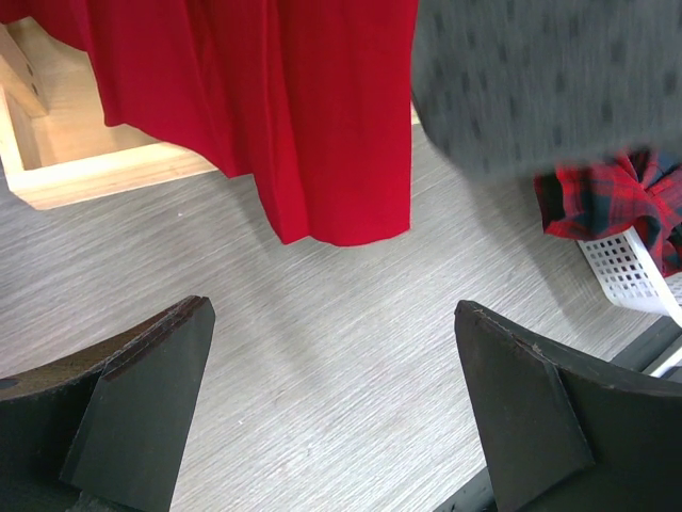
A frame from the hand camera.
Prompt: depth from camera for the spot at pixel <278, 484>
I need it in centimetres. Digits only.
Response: 38.4

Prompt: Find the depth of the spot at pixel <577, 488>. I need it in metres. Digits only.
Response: 0.076

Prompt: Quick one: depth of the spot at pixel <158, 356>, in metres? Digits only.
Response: 0.105

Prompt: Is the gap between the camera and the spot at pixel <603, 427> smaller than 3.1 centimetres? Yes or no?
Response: no

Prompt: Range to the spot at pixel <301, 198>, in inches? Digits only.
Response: 11.9

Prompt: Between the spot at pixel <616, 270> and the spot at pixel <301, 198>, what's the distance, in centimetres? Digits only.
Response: 37.9

